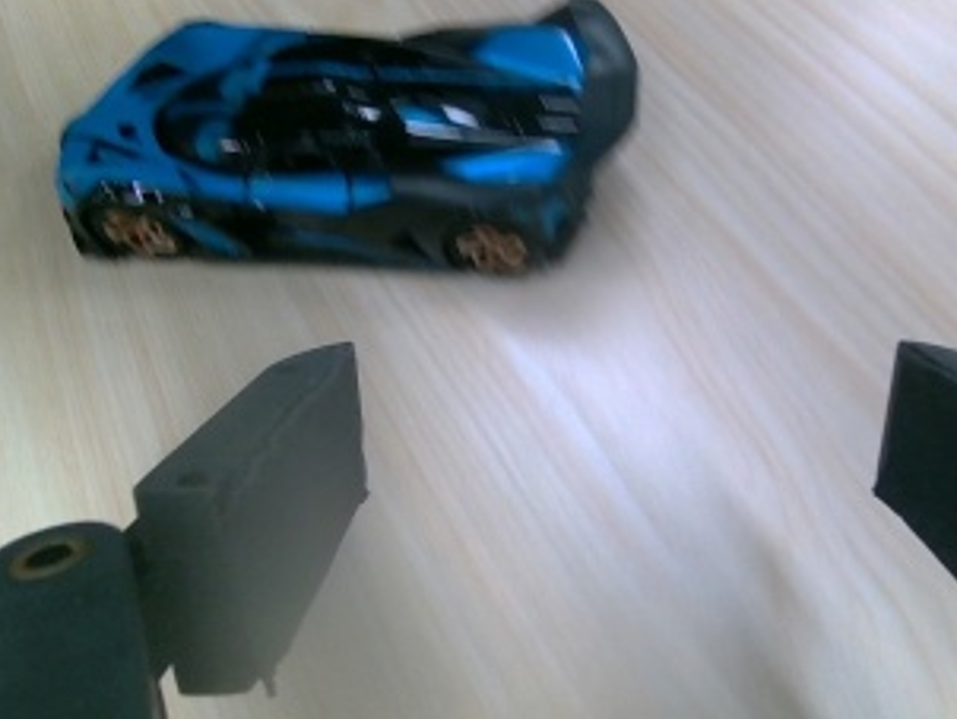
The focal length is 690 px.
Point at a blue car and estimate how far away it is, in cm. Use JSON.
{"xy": [343, 150], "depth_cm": 15.7}
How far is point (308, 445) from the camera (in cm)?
7.0
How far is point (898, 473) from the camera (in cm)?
8.6
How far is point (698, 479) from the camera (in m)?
0.146
